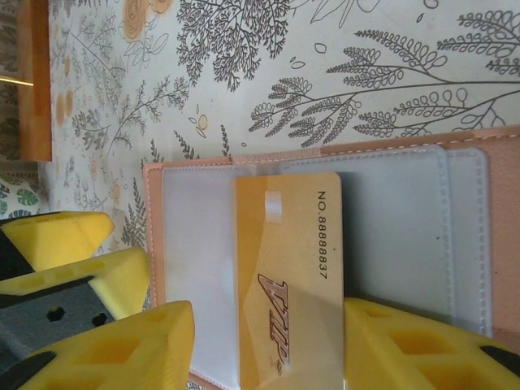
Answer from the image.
What up/down adjustment of the end effector, in its own frame, centers it on the gold rectangular VIP card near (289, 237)? Tell me briefly. You need 18 mm up.
Lateral shift needed to align the end effector with the gold rectangular VIP card? Tell me briefly. About 7 mm to the right.
How far does the hand need to go straight ahead to be even with the gold rectangular VIP card? Tell me briefly. Approx. 14 mm.
